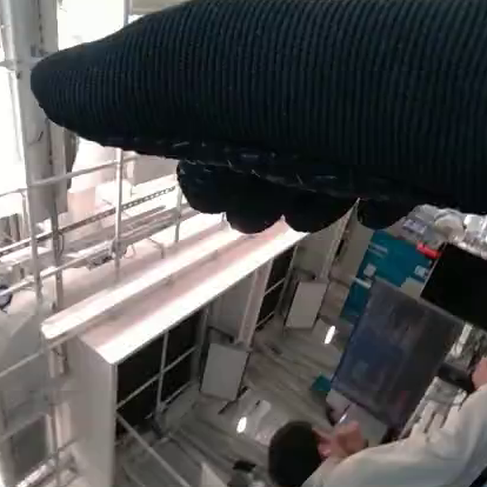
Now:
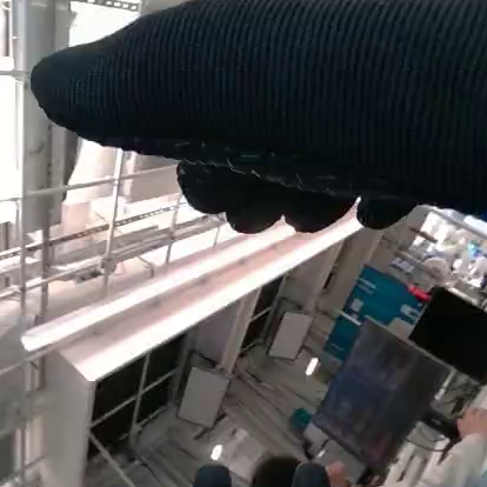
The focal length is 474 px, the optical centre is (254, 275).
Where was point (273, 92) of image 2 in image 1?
on the gripper
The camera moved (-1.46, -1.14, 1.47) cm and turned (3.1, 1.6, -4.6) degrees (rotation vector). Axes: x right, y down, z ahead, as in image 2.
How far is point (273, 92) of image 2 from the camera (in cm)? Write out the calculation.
In image 1: it moves with the camera, so can't triangulate
Depth ~ 6.1 cm
